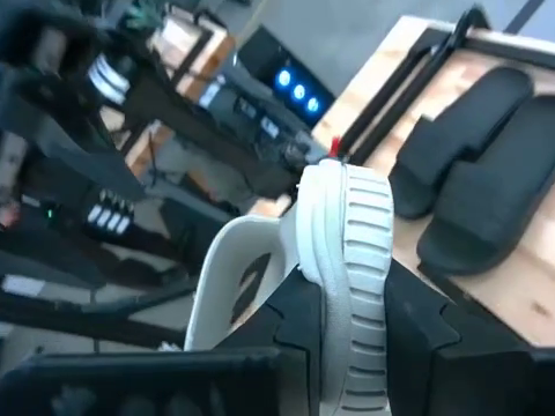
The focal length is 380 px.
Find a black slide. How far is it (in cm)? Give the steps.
Location: (449, 139)
Opposite edges: (434, 120), (475, 156)
Span in the image = √((475 − 434)² + (156 − 120)²) = 55 px
Physical span ≈ 8.1 cm
Depth = focal length × physical span / span in the image = 380 × 8.1 / 55 = 56.0 cm
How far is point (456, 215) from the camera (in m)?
0.473
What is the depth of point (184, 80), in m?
1.520
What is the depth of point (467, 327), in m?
0.065
